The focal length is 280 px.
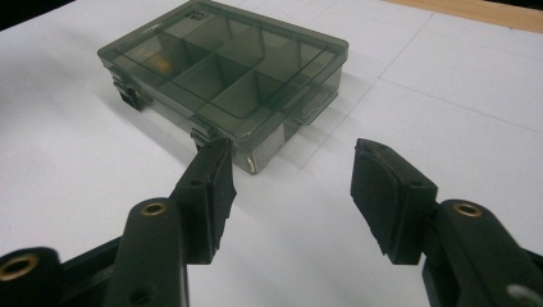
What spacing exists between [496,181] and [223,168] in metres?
0.20

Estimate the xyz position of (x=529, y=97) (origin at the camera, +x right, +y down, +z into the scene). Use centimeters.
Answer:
(22.3, -4.8, 23.9)

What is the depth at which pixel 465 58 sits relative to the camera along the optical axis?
0.28m

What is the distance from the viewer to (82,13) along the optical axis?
42.1cm

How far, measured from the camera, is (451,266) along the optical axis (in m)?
0.06

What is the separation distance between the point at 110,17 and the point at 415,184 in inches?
18.76

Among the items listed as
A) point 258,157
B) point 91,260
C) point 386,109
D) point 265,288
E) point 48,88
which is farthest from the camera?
point 48,88

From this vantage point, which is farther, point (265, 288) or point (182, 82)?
point (182, 82)

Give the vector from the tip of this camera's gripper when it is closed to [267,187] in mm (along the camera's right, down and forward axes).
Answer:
(-12, 19, 94)

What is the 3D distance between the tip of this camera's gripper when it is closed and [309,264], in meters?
0.09

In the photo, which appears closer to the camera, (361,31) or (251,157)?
(251,157)

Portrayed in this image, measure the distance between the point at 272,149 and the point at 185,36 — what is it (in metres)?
0.16

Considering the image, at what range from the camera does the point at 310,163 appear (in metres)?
0.22

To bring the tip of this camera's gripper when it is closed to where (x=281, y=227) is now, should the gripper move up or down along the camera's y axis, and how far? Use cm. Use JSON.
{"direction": "down", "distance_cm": 4.3}

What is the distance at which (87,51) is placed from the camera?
1.150 feet

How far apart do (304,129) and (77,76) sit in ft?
0.89

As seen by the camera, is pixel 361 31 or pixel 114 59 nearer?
pixel 114 59

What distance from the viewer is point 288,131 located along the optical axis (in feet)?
0.73

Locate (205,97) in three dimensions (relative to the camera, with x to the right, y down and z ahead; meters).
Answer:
(-0.048, -0.041, 0.204)

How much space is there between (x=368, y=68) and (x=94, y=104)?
28.3 cm

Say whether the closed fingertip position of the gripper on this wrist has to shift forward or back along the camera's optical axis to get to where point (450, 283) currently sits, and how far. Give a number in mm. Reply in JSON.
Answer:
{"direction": "back", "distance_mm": 50}

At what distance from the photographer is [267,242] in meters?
0.18

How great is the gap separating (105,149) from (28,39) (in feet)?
0.92

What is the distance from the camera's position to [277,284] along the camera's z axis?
0.540 ft

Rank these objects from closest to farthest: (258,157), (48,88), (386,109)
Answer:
(258,157), (386,109), (48,88)

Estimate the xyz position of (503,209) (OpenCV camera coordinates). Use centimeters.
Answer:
(15.3, 3.7, 18.1)

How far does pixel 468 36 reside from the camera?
30.1cm
